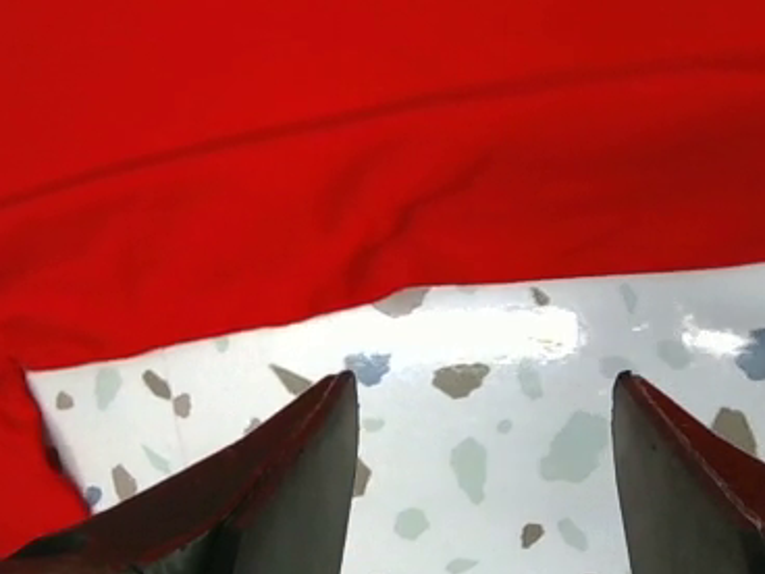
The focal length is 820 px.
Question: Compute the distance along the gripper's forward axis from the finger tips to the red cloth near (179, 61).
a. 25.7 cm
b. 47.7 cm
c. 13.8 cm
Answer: c.

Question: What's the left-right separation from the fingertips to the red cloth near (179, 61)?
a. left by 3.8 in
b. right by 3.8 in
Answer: a.

